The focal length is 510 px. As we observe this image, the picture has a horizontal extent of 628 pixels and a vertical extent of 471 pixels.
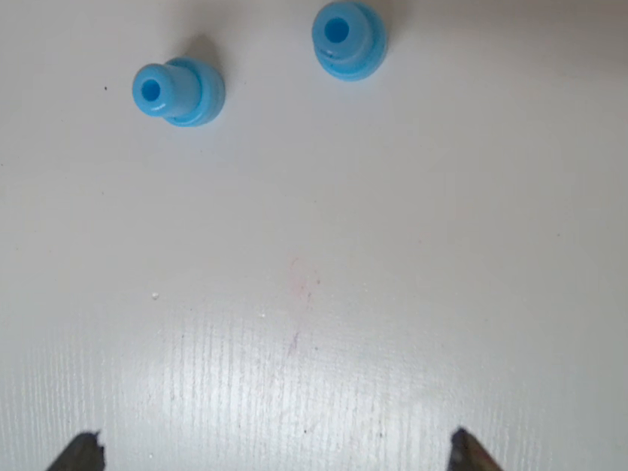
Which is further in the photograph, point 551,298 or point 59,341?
point 59,341

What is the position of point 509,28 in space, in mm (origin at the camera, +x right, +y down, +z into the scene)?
(69, -69, 180)

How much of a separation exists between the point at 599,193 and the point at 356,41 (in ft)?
0.33

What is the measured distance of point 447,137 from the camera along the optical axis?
192mm

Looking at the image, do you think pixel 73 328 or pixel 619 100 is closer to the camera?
pixel 619 100

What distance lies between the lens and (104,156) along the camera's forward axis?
220 millimetres

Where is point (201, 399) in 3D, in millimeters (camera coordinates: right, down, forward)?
(-53, 69, 237)

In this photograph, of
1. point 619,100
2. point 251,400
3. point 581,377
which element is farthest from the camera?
point 251,400

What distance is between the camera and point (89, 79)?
21.4 centimetres

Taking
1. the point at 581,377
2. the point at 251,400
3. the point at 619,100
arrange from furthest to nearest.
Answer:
the point at 251,400 → the point at 581,377 → the point at 619,100

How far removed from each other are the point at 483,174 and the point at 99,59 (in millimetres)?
167

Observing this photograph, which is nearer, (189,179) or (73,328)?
(189,179)

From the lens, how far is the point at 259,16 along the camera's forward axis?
0.20 meters

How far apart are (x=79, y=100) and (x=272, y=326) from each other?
0.13 m

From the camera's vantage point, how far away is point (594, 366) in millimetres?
201

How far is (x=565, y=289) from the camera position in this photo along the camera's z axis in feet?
0.64

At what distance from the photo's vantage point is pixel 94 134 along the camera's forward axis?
0.22 metres

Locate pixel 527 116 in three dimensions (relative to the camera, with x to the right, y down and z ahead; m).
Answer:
(0.076, -0.041, 0.186)

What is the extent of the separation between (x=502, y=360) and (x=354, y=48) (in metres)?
0.12

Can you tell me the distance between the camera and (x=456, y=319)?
20.6 centimetres

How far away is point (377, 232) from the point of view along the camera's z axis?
205mm

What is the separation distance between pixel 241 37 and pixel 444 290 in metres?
0.12

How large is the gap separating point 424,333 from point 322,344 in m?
0.04
